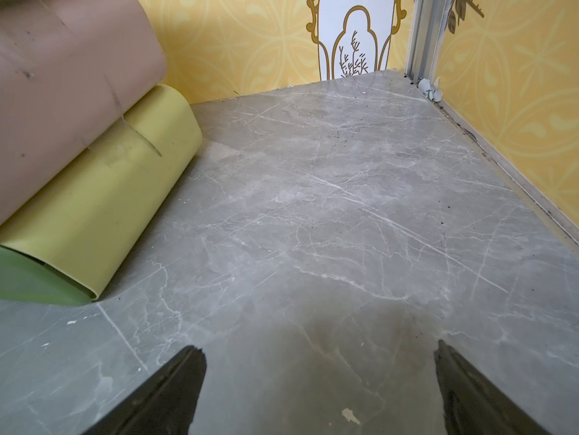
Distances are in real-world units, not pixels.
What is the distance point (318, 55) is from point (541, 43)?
11.79 inches

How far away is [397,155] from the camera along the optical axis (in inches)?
10.40

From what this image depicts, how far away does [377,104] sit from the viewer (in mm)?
342

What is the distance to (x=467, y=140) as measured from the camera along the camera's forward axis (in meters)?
0.267

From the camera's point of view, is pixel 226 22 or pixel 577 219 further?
pixel 226 22

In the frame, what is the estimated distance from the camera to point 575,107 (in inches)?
8.61

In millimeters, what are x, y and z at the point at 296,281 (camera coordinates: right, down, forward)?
(7, 46, 187)

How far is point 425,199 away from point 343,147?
11.1 cm

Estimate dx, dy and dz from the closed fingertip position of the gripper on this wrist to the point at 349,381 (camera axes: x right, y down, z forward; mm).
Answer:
(26, 39, 46)

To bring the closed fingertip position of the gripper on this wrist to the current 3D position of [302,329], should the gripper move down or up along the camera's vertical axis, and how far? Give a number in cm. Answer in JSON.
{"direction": "down", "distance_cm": 1.9}

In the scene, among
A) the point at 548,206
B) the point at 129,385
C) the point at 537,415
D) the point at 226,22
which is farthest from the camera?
the point at 226,22

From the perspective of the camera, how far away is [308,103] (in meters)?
0.372

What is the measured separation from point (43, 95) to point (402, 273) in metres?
0.256

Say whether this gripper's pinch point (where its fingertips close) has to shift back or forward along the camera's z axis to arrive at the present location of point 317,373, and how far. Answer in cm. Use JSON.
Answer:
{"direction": "forward", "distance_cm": 5.1}

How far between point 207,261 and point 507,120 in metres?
0.387

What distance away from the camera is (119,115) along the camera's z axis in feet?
0.694

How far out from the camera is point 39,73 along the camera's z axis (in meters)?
0.160

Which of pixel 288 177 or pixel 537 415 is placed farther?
pixel 288 177

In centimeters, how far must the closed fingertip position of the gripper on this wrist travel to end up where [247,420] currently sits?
7.7

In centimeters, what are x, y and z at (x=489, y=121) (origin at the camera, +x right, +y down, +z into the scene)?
(27.6, -12.4, 31.2)

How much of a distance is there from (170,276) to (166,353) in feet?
0.190

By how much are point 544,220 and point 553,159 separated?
0.113 meters

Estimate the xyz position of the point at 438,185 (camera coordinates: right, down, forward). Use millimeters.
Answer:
(147, -29, 226)

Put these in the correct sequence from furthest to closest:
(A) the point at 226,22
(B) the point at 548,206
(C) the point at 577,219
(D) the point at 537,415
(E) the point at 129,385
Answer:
1. (A) the point at 226,22
2. (C) the point at 577,219
3. (B) the point at 548,206
4. (E) the point at 129,385
5. (D) the point at 537,415

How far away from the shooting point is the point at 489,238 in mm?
182

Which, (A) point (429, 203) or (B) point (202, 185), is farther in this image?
(B) point (202, 185)

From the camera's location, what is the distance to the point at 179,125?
27.2 cm
